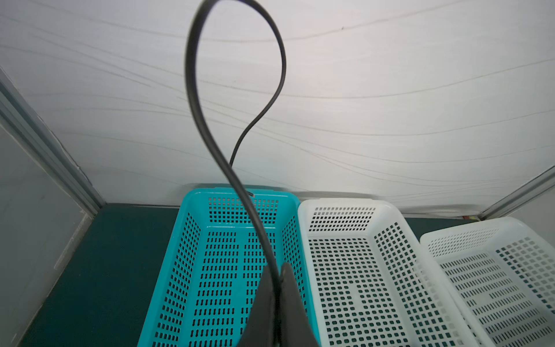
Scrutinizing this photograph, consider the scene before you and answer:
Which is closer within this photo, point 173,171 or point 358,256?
point 173,171

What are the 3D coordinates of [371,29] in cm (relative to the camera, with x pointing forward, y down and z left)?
(26.5, -17.5, -13.3)

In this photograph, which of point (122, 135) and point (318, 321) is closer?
point (318, 321)

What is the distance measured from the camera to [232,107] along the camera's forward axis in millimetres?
340

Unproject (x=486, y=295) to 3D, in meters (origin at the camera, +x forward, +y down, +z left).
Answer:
(0.463, 0.288, -0.506)

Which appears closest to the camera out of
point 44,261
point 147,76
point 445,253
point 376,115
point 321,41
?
point 321,41

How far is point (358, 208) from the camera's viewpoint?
48.6 centimetres

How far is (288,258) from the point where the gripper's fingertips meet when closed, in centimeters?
36.5

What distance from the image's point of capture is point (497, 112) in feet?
1.219

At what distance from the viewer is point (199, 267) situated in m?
0.429

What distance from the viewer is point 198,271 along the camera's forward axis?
423 millimetres

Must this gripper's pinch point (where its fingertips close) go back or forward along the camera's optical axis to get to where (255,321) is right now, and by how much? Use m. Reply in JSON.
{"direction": "back", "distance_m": 0.033}

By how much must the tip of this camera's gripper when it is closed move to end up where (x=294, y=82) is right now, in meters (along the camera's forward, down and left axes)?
(0.219, -0.177, -0.033)

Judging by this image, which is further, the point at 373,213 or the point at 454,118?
the point at 373,213

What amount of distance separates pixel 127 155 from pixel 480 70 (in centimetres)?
66.0

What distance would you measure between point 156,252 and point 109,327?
13.2 cm

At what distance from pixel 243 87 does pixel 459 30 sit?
0.317 metres

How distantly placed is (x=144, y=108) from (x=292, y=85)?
0.257m

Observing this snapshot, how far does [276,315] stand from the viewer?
0.067m

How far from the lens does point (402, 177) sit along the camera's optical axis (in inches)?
19.57

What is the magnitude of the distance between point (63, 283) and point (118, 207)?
0.168m

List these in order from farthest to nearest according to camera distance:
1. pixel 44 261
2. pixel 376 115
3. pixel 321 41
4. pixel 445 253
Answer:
pixel 445 253, pixel 44 261, pixel 376 115, pixel 321 41

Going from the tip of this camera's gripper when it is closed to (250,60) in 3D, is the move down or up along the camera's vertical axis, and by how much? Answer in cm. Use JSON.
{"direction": "up", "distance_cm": 19.8}

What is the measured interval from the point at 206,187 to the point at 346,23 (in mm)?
422

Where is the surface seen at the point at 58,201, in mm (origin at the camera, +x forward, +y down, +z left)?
(416, 72, 462)

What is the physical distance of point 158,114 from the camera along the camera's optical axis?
34.5 centimetres

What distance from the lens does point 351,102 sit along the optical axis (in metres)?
0.341
